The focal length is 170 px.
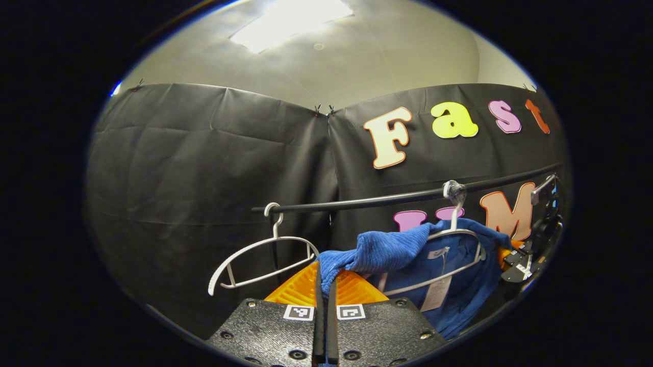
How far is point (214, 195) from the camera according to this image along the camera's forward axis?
0.43m

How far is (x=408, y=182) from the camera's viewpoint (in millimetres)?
655

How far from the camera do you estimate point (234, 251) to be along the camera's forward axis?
434mm

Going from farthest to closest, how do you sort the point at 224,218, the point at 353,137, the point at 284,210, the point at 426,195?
the point at 353,137 > the point at 224,218 > the point at 284,210 > the point at 426,195

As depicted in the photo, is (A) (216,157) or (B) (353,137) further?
(B) (353,137)

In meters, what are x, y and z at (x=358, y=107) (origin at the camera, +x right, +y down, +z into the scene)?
(0.202, -0.549, 0.899)

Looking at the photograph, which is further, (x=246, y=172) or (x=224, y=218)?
(x=246, y=172)

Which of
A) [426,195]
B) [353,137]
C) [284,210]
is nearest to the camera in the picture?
[426,195]

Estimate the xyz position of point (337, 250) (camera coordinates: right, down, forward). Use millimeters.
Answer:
(64, 399, 809)

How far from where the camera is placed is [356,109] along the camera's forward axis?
2.967 ft

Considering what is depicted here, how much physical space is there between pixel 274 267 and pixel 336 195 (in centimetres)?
59.9

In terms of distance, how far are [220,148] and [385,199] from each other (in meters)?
0.56

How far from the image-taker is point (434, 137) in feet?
1.92

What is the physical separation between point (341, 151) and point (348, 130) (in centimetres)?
15.6

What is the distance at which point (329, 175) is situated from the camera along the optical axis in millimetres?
884

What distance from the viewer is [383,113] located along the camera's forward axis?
0.77 metres

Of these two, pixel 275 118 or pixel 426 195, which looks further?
pixel 275 118

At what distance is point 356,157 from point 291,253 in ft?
2.06

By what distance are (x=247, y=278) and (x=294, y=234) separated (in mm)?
286

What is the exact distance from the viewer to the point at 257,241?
50.3 cm

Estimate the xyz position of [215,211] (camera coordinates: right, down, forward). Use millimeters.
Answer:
(-349, 96, 423)

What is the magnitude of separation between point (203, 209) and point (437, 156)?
35.75 inches

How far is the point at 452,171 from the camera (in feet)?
1.71
